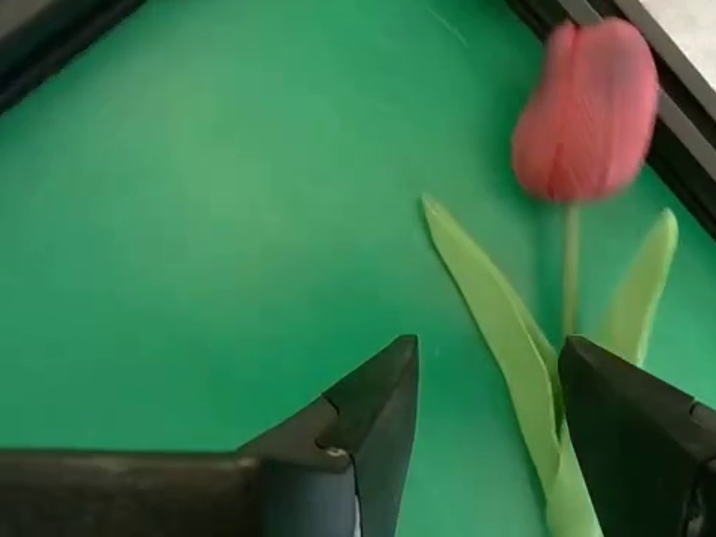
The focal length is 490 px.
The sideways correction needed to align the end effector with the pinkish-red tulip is 28 millimeters to the right.
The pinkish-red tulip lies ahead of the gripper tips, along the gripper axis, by 30 millimeters.
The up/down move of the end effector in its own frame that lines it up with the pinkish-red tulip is 52 millimeters up.
